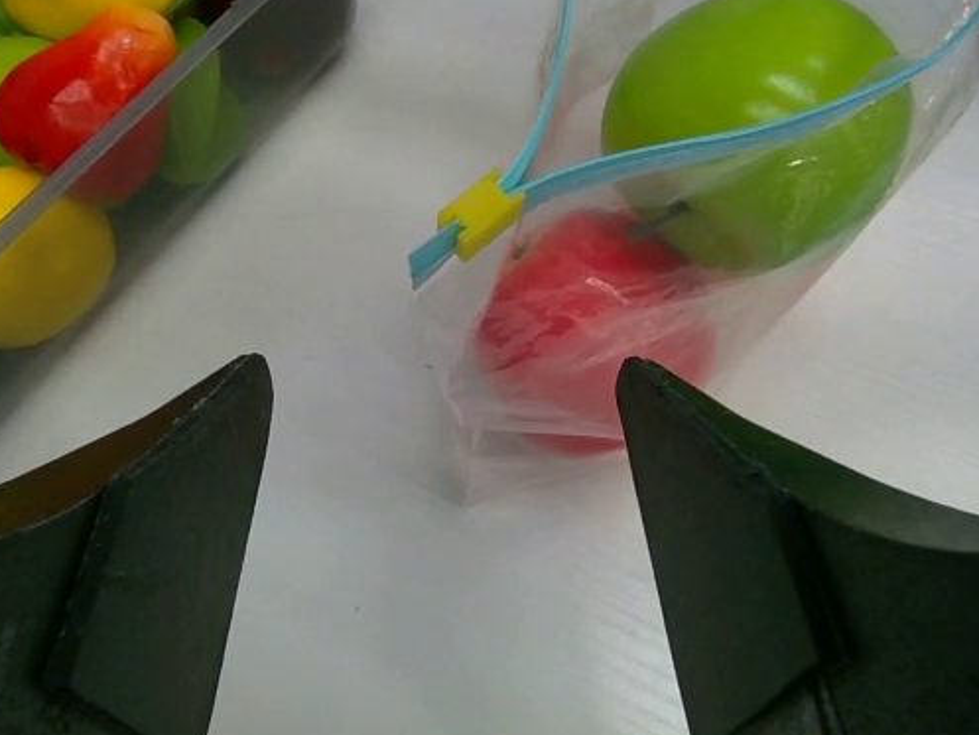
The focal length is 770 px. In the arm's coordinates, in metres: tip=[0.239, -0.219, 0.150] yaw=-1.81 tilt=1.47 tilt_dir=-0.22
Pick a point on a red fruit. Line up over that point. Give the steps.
Red fruit: at (71, 87)
Where the gripper would land: (508, 570)
Gap right in the picture ≈ -0.158 m
Gap up in the picture ≈ 0.159 m
Picture right, in the arm's axes = (cos(yaw), sin(yaw)) = (cos(-1.81), sin(-1.81)) = (-0.237, -0.972)
Picture up, in the arm's axes = (-sin(yaw), cos(yaw)) = (0.972, -0.237)
Move = gap right × picture right + gap up × picture up = -0.158 × (-0.237, -0.972) + 0.159 × (0.972, -0.237) = (0.192, 0.116) m
New position = tip + move = (0.239, -0.219) + (0.192, 0.116) = (0.431, -0.103) m
Length of the move = √(0.192² + 0.116²) = 0.224 m
Lined up to begin with (within 0.02 m)? 0.224 ≥ 0.02, so no
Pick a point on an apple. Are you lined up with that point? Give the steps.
Apple: at (759, 54)
Where the gripper would land: (508, 570)
Gap right in the picture ≈ 0.077 m
Gap up in the picture ≈ 0.090 m
Picture right, in the arm's axes = (cos(yaw), sin(yaw)) = (cos(-1.81), sin(-1.81)) = (-0.237, -0.972)
Picture up, in the arm's axes = (-sin(yaw), cos(yaw)) = (0.972, -0.237)
Move = gap right × picture right + gap up × picture up = 0.077 × (-0.237, -0.972) + 0.090 × (0.972, -0.237) = (0.069, -0.096) m
New position = tip + move = (0.239, -0.219) + (0.069, -0.096) = (0.308, -0.315) m
Length of the move = √(0.069² + (-0.096)²) = 0.118 m
Lined up (within 0.02 m)? 0.118 ≥ 0.02, so no
